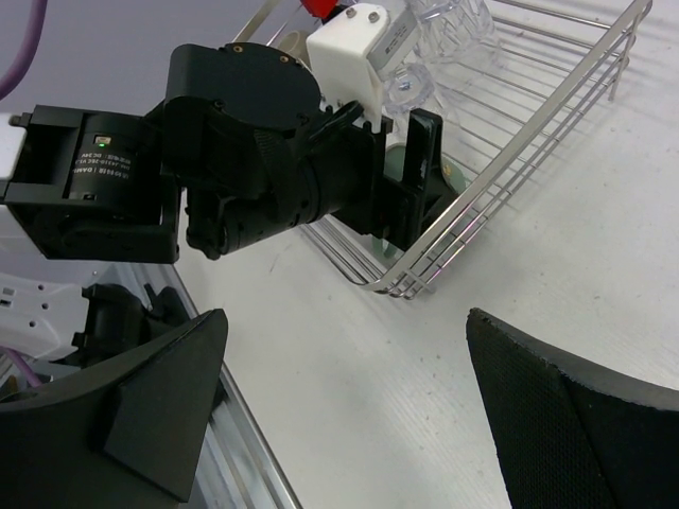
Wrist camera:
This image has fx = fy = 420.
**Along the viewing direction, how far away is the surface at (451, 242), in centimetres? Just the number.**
36.0

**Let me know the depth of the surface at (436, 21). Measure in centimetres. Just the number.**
37.4

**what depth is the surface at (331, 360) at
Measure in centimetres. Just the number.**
41.4

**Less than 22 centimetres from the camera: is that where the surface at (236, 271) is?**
No

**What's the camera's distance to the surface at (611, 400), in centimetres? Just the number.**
6.7

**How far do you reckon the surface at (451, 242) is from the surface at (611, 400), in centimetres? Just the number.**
29.9

